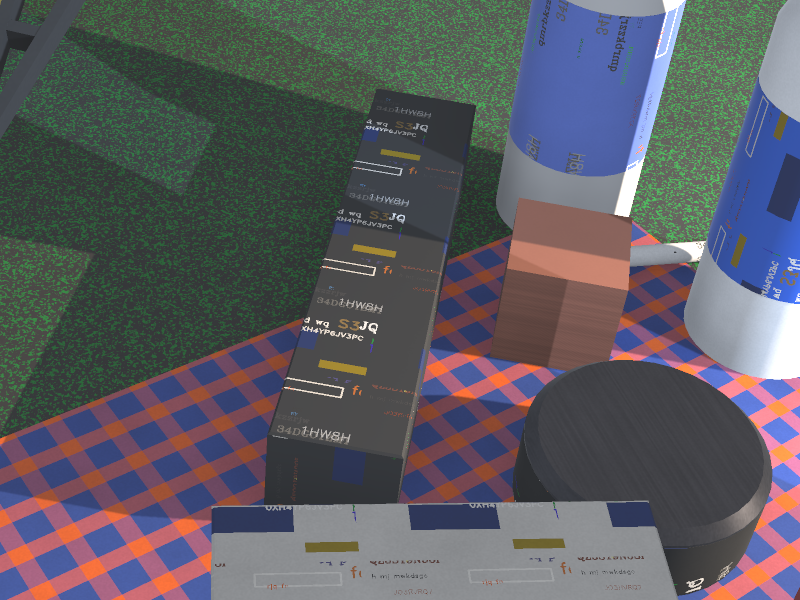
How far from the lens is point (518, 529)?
37.9 cm

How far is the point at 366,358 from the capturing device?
0.468 metres

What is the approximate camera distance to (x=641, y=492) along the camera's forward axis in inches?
17.22

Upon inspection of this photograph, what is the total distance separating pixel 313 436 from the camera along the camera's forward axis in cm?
43.8

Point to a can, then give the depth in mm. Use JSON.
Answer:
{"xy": [651, 458], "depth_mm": 449}

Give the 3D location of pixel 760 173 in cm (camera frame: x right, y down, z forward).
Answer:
(13.1, -4.6, 48.8)

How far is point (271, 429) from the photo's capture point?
43.8cm

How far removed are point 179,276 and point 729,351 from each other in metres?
0.223

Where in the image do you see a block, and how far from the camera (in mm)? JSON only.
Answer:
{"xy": [562, 286], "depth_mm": 502}

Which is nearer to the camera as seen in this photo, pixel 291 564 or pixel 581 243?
pixel 291 564

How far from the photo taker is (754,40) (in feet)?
2.449

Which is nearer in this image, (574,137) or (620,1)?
(620,1)

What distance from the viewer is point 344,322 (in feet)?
1.576

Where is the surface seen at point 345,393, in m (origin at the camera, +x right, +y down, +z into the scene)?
(-0.018, 0.032, 0.454)

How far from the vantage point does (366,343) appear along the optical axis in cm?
47.3

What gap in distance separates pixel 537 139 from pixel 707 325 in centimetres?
10.3

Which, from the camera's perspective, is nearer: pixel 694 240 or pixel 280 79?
pixel 694 240

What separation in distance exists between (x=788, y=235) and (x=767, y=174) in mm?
25

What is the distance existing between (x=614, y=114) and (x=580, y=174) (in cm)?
3.1
